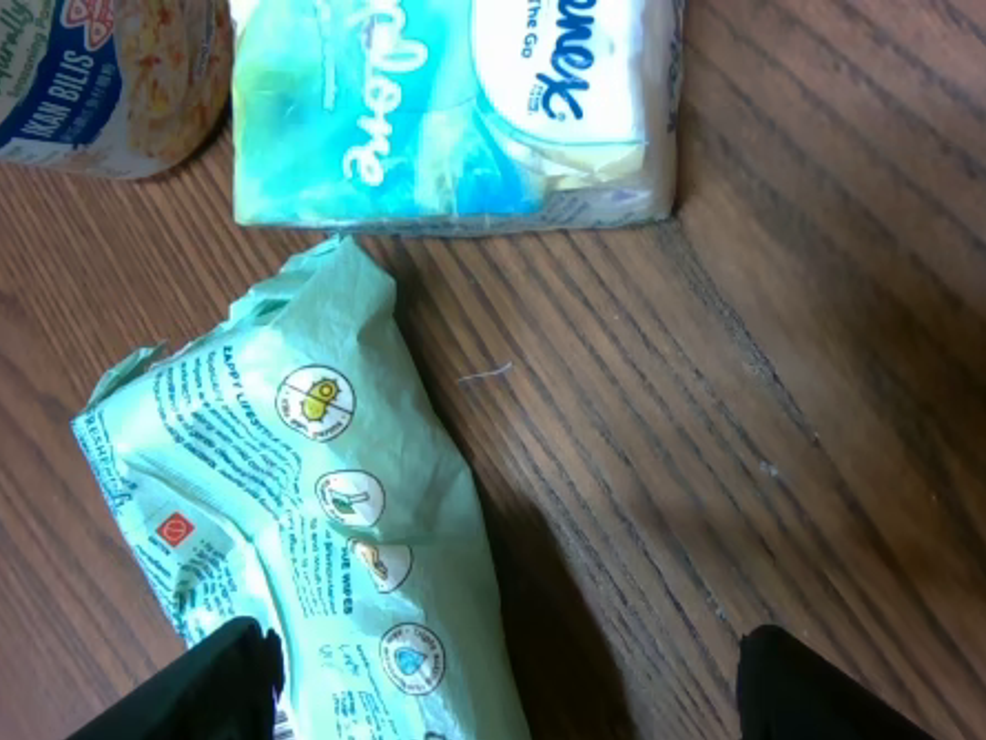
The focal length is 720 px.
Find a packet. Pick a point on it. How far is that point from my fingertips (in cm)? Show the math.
Where the fingertips would meet: at (521, 659), depth: about 9.5 cm
Packet: at (311, 552), depth: about 13.6 cm
Ahead = object depth - fingertip depth = 13.6 - 9.5 = 4.1 cm
Right of the fingertips: about -4.0 cm
Down from the fingertips: about -0.5 cm
Straight-line distance = sqrt(ahead^2 + right^2 + down^2) = sqrt(4.1^2 + (-4.0)^2 + (-0.5)^2) = 5.7 cm
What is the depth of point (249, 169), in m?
0.123
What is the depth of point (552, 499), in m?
0.137
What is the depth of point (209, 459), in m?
0.129
